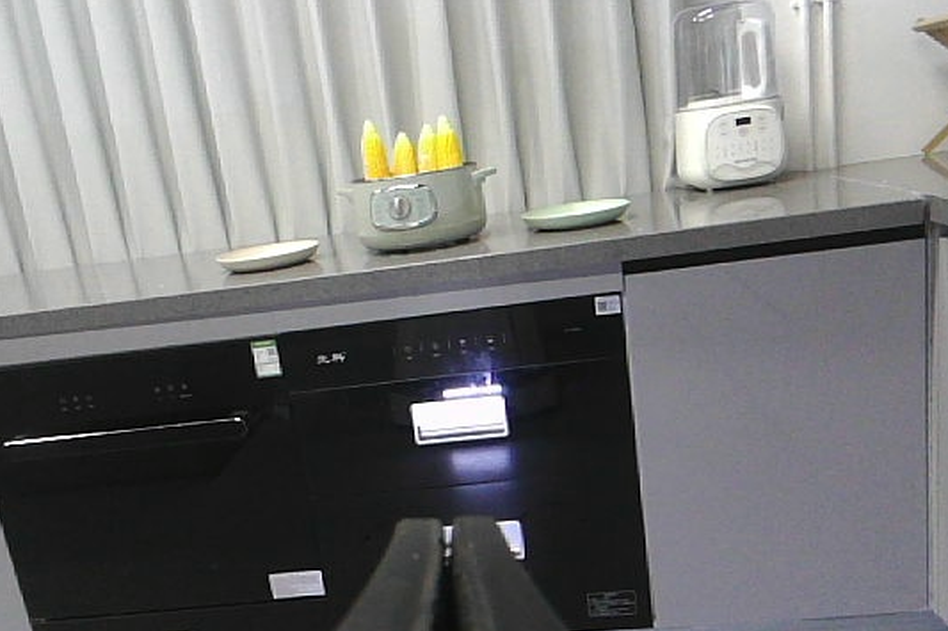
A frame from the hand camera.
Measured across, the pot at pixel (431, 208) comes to 12 cm.
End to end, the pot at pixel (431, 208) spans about 23 cm.
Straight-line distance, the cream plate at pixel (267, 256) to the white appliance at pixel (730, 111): 94 cm.
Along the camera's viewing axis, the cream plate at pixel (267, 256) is 161 cm out.
